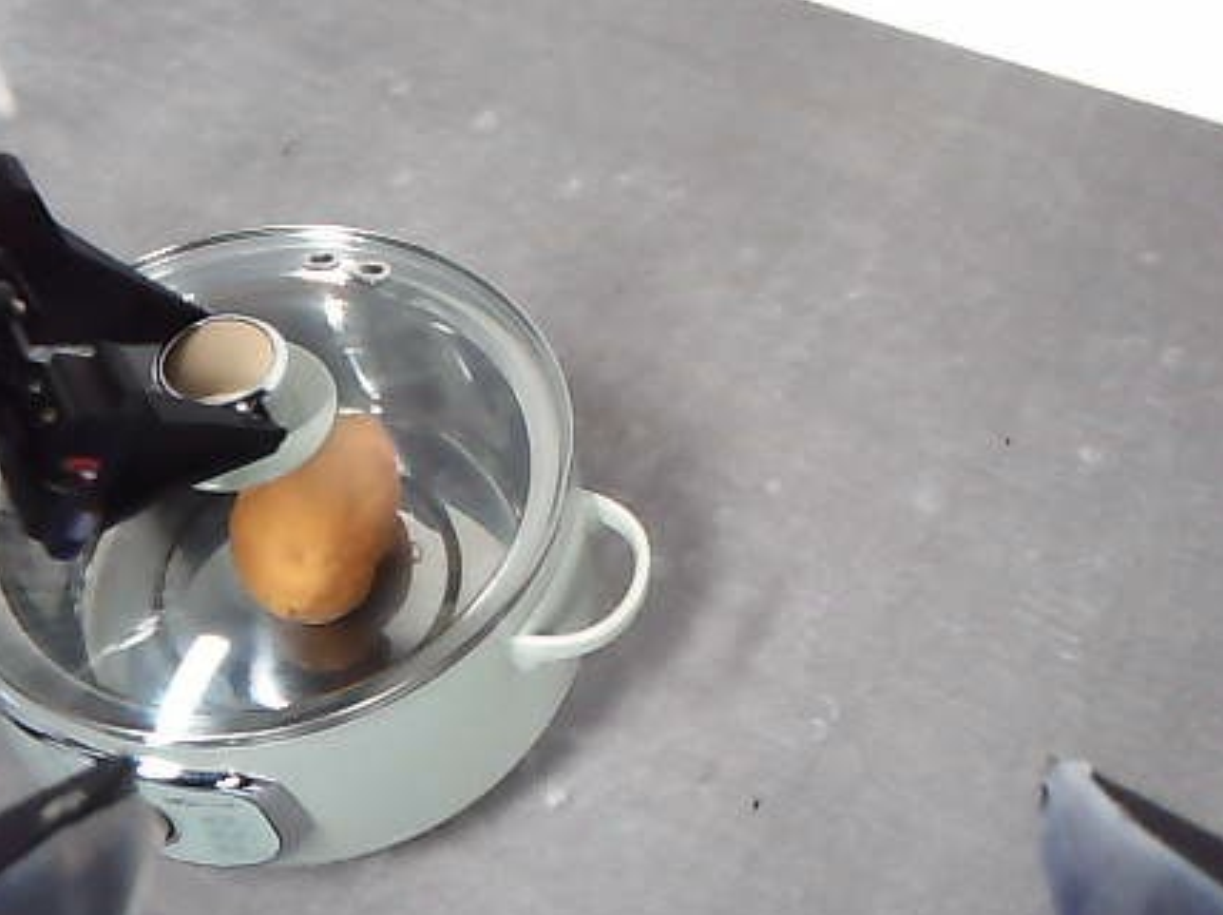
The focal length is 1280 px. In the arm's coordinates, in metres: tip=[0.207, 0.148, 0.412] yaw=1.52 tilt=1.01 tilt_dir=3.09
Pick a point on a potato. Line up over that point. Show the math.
Potato: at (323, 525)
Going straight down, the gripper lands: below the image
Gap right in the image ≈ -0.105 m
Gap up in the image ≈ 0.251 m
Image right, in the arm's axes = (cos(yaw), sin(yaw)) = (cos(1.52), sin(1.52)) = (0.051, 0.999)
Image up, in the arm's axes = (-sin(yaw), cos(yaw)) = (-0.999, 0.051)
Move = gap right × image right + gap up × image up = -0.105 × (0.051, 0.999) + 0.251 × (-0.999, 0.051) = (-0.256, -0.092) m
New position = tip + move = (0.207, 0.148) + (-0.256, -0.092) = (-0.049, 0.056) m
Length of the move = √((-0.256)² + (-0.092)²) = 0.272 m
Lined up before moving (within 0.02 m)? 0.272 ≥ 0.02, so no
